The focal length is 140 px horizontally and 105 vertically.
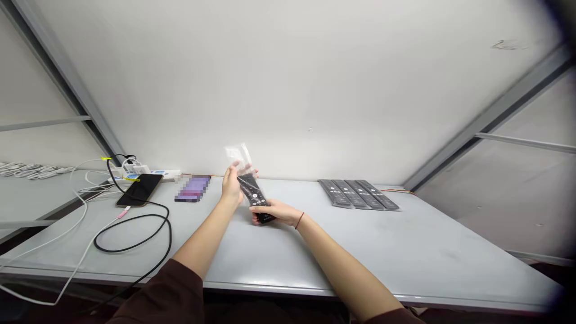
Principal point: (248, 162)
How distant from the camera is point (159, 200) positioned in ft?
1.468

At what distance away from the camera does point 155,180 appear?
1.767 feet

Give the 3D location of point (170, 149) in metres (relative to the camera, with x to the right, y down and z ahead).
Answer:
(-0.341, -0.074, 0.624)

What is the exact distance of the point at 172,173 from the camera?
560 millimetres

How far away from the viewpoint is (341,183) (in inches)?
21.61

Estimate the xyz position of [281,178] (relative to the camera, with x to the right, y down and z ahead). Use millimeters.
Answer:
(139, 89, 609)

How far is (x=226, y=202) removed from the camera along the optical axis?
0.314m

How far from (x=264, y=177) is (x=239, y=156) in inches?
10.64

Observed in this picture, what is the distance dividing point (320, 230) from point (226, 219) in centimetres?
20.0

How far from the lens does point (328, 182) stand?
55.5 cm

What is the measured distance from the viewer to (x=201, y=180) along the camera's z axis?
0.537 meters

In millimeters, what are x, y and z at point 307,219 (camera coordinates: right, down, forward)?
(129, 164, 313)

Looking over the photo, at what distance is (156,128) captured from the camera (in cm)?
63.0

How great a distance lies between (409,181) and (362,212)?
13.12 inches

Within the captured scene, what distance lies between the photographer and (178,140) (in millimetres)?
622

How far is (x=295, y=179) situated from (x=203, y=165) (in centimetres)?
40.3

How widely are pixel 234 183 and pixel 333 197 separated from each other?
34.6 cm

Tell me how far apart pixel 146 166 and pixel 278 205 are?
494 millimetres
